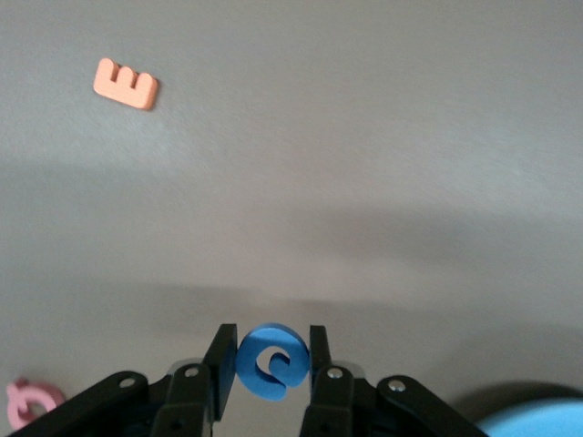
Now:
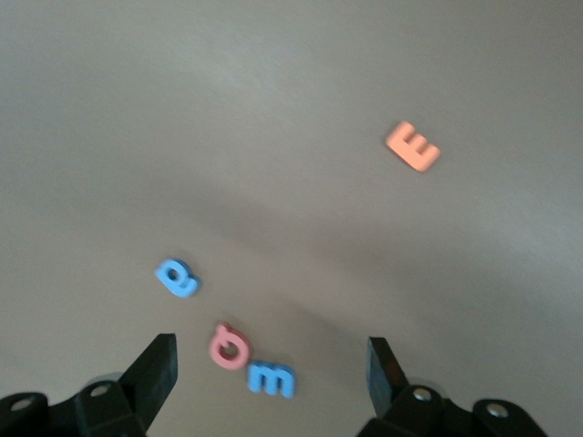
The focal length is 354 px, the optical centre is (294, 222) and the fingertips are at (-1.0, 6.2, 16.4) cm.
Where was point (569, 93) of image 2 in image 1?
out of view
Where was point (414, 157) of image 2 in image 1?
[130, 95]
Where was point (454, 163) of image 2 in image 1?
[180, 87]
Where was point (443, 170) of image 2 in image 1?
[171, 101]
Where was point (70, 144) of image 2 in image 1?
out of view
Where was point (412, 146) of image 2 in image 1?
[122, 82]
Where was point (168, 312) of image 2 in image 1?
out of view
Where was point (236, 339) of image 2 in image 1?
[34, 392]
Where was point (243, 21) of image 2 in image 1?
out of view
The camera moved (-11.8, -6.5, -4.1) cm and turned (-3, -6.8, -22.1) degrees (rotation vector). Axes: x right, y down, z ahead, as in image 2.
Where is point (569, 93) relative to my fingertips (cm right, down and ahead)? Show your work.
In image 1: out of view, so can't triangulate
Depth ≈ 23.2 cm
Right of the camera ≈ 18.2 cm
Down from the camera ≈ -8.6 cm
Offset = (right, down, depth) − fingertips = (18.2, -8.6, 23.2) − (-1.0, 6.2, 16.4) = (19.2, -14.8, 6.8) cm
Between the fingers? no
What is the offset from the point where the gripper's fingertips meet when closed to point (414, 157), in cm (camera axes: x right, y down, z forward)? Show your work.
In image 1: (130, 95)
Lens distortion: small
Corrected for the turn = (130, 95) rotated by (3, 6.8, 22.1) degrees = (236, 35)
Parallax in x = 236 − 414 = -178 px
Pixels from centre = 236 − 294 = -58 px
Depth = (focal length × move right − pixels from centre × move ahead) ÷ parallax = (354 × (-11.8) − (-58) × (-4.1)) ÷ (-178) = (-4177.2 − 237.8) ÷ (-178) = -4415 ÷ (-178) = 24.8 cm
Right of the camera = (x − centre x) × depth ÷ focal length = (414 − 294) × 24.8 ÷ 354 = 8.4 cm
Down from the camera = (y − centre y) × depth ÷ focal length = (157 − 222) × 24.8 ÷ 354 = -4.6 cm
Offset = (right, down, depth) − fingertips = (8.4, -4.6, 24.8) − (-1.0, 6.2, 16.4) = (9.4, -10.8, 8.4) cm
Between the fingers? no
